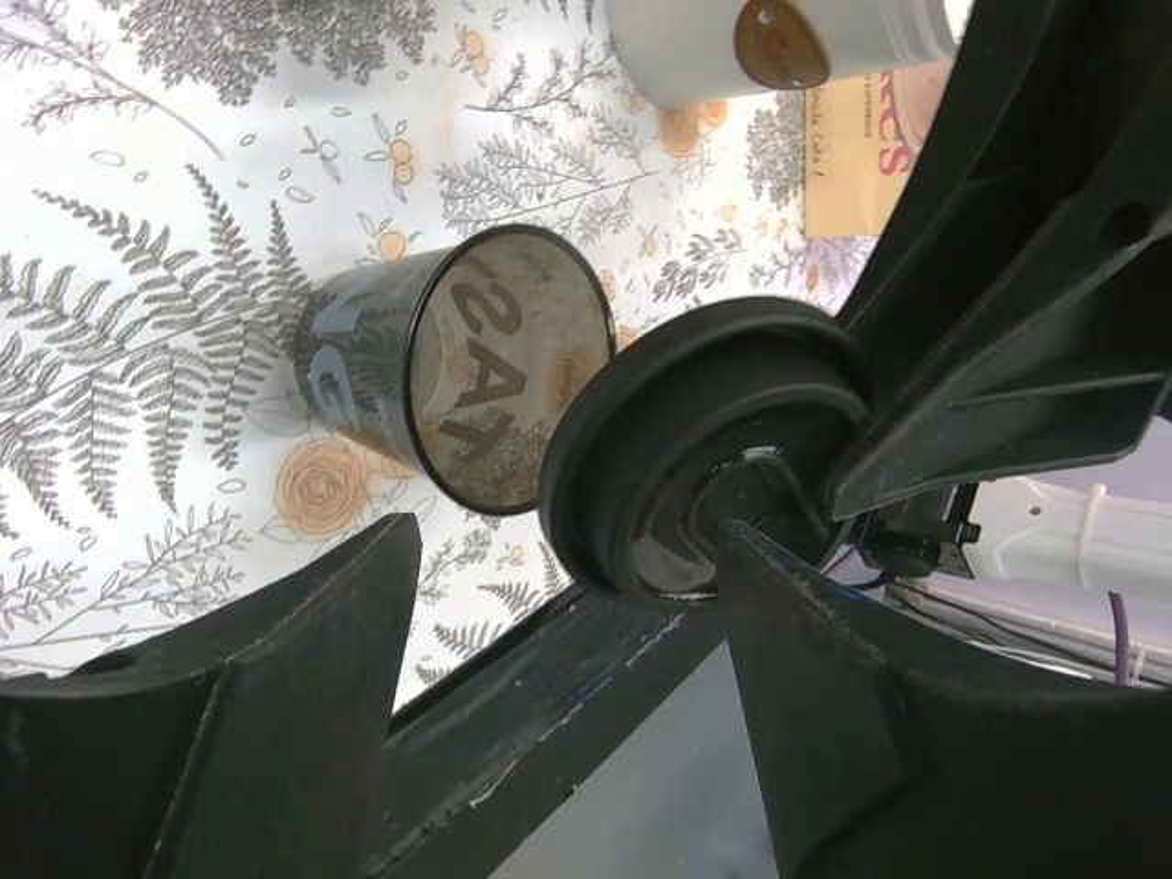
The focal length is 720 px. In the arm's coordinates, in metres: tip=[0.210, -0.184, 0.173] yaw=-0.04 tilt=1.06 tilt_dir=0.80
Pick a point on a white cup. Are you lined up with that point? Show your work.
White cup: at (689, 54)
Where the gripper would land, going straight down: (227, 448)
Gap right in the picture: about 0.212 m
Gap up in the picture: about 0.172 m
Picture right, in the arm's axes = (cos(yaw), sin(yaw)) = (cos(-0.04), sin(-0.04)) = (0.999, -0.040)
Picture up, in the arm's axes = (-sin(yaw), cos(yaw)) = (0.040, 0.999)
Move = gap right * picture right + gap up * picture up = 0.212 * (0.999, -0.040) + 0.172 * (0.040, 0.999) = (0.219, 0.163) m
New position = tip + move = (0.210, -0.184) + (0.219, 0.163) = (0.429, -0.021) m
Distance to move = sqrt(0.219^2 + 0.163^2) = 0.273 m
Lined up (within 0.02 m)? 0.273 >= 0.02, so no
